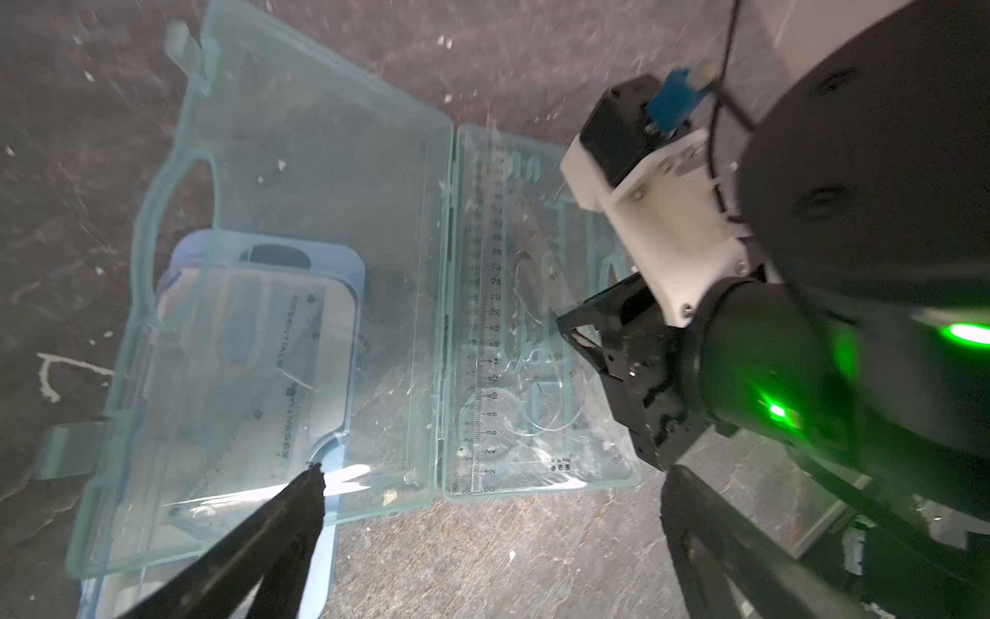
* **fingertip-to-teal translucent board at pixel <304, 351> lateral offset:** left by 4 inches
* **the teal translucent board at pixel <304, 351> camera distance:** 8 inches
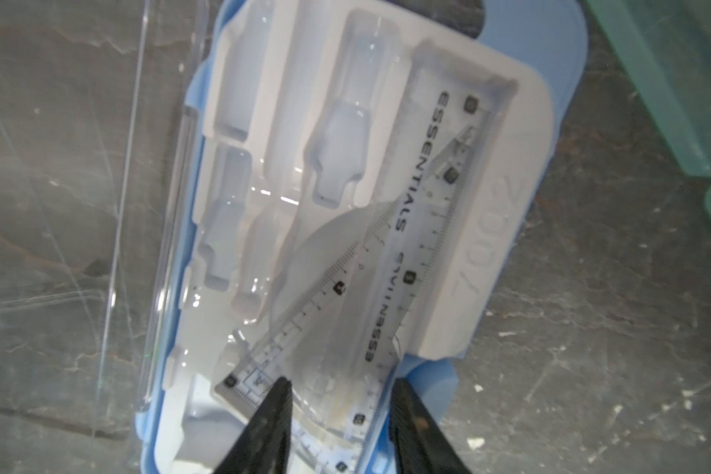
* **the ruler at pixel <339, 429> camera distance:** 4 inches
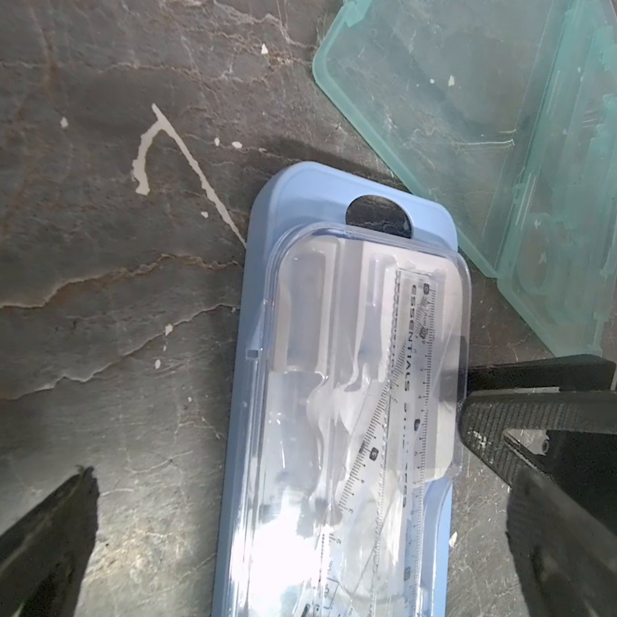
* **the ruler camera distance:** 6 inches
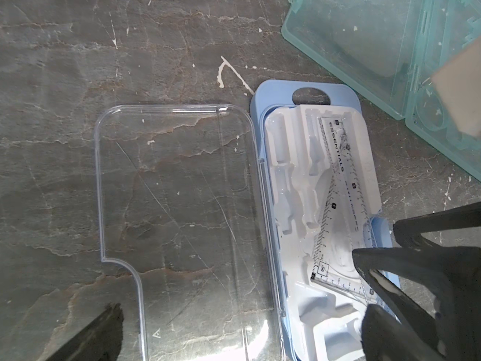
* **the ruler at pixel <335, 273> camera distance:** 7 inches
